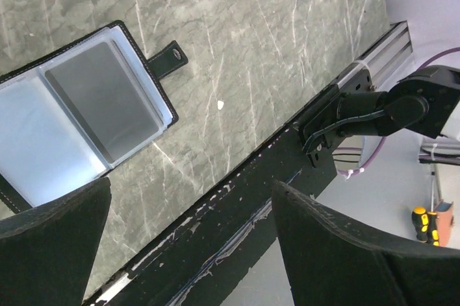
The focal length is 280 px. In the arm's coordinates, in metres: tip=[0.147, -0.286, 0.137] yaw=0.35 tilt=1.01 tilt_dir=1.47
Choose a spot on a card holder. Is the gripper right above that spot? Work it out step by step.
Card holder: at (46, 128)
Where the gripper would land: (116, 168)
Error right in the picture: about -0.056 m
Error up in the picture: about 0.032 m
Picture right, in the arm's axes = (cos(yaw), sin(yaw)) = (cos(0.35), sin(0.35)) = (0.939, 0.343)
Picture up, in the arm's axes = (-sin(yaw), cos(yaw)) = (-0.343, 0.939)
Move = error right * picture right + error up * picture up = -0.056 * (0.939, 0.343) + 0.032 * (-0.343, 0.939) = (-0.064, 0.011) m
Goal = tip + move = (0.147, -0.286) + (-0.064, 0.011) = (0.083, -0.275) m
Length of the move = sqrt((-0.064)^2 + 0.011^2) = 0.065 m
Lined up (within 0.02 m)? 0.065 >= 0.02, so no
